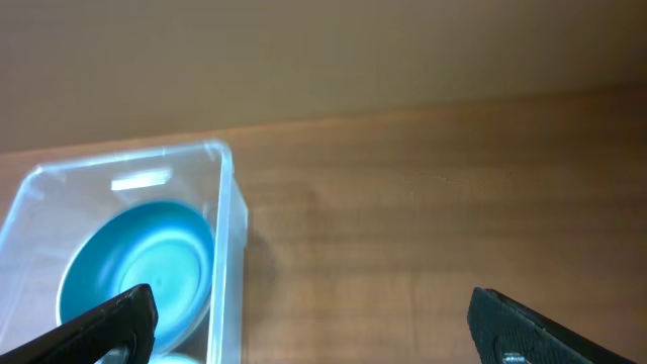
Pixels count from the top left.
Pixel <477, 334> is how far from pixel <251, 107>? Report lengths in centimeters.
52.8
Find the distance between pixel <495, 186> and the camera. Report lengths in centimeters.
48.6
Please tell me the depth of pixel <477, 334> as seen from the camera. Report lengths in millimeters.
92
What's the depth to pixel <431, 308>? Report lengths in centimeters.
41.1
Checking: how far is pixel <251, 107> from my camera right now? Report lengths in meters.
0.565
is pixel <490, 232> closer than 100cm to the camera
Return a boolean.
True
